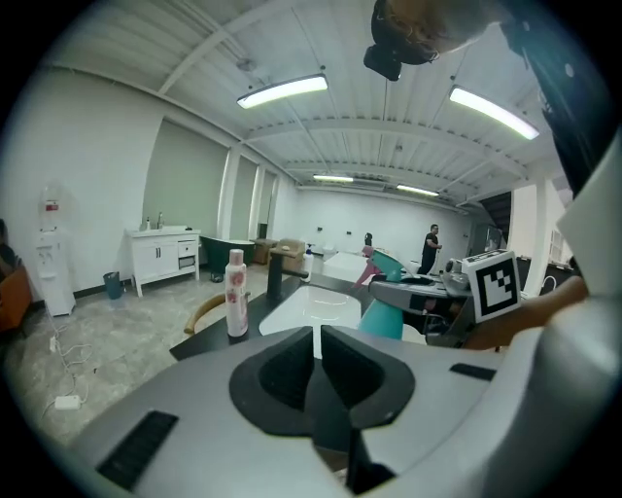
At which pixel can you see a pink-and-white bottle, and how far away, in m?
[234, 292], 0.30 m

